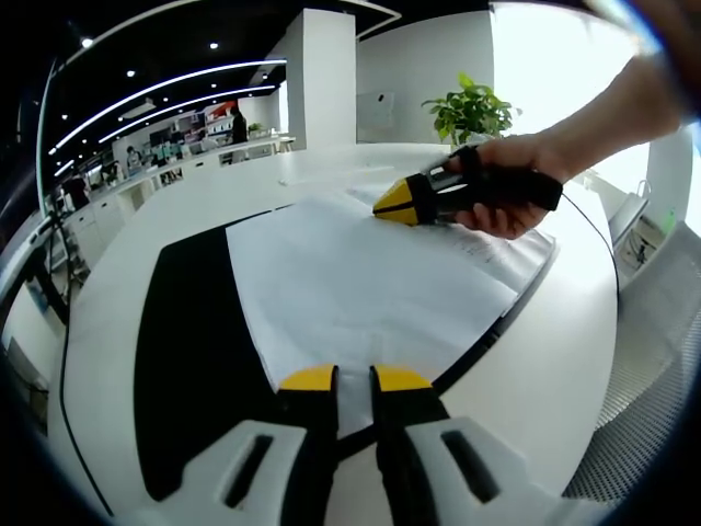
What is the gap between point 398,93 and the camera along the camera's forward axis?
257.4 cm

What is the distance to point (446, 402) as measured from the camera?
0.102m

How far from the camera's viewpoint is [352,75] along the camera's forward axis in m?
2.240

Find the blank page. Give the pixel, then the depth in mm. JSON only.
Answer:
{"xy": [360, 286], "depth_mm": 177}

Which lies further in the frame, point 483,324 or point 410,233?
point 410,233

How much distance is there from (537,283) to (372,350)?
18.1 centimetres

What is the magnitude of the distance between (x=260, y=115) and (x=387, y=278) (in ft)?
23.007

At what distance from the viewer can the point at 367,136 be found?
3.356m

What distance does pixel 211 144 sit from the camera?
3301 mm

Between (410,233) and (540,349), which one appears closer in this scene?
(540,349)

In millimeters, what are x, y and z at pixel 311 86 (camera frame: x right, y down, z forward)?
(-491, -2079, 2098)

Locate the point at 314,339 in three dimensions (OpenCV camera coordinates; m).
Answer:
(-0.024, 0.048, 0.139)

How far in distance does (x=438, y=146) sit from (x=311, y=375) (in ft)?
4.768

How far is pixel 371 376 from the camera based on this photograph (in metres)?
0.110

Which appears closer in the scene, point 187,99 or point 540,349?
point 540,349

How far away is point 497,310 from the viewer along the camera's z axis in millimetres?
144

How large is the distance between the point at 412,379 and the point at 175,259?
0.288 m

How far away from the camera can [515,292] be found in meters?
0.156

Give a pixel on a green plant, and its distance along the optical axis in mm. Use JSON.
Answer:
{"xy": [470, 111], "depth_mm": 624}
